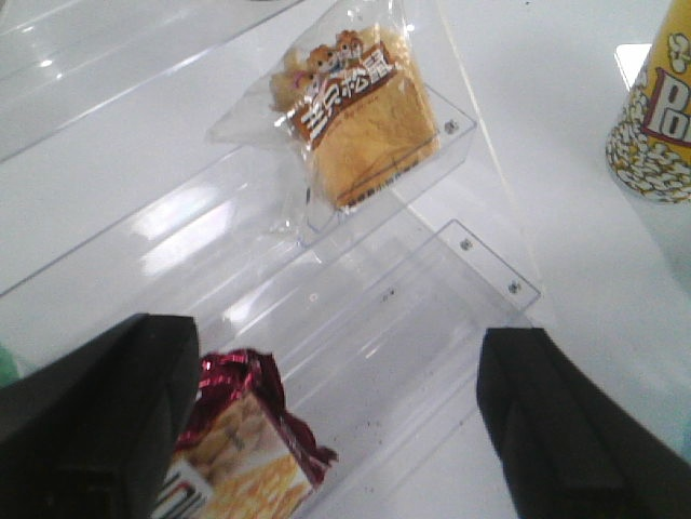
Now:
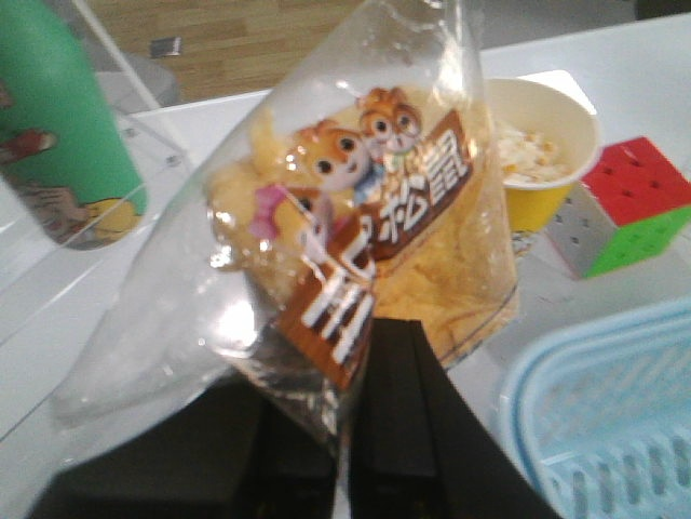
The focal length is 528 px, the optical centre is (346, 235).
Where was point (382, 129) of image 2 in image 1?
moved
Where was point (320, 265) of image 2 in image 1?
moved
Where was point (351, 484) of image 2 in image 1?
on the gripper
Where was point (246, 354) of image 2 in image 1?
moved
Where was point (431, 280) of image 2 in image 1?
moved
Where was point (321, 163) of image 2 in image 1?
moved
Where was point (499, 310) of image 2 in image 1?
moved
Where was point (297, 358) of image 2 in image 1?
moved
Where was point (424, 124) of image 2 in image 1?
moved
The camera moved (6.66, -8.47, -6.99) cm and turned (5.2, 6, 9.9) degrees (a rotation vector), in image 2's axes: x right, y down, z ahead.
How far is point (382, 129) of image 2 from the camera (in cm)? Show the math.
Same point in image 1: it moved, so can't triangulate
Depth by eye ≈ 11.0 cm
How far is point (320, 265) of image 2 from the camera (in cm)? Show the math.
Same point in image 1: it moved, so can't triangulate
Depth by eye ≈ 9.3 cm
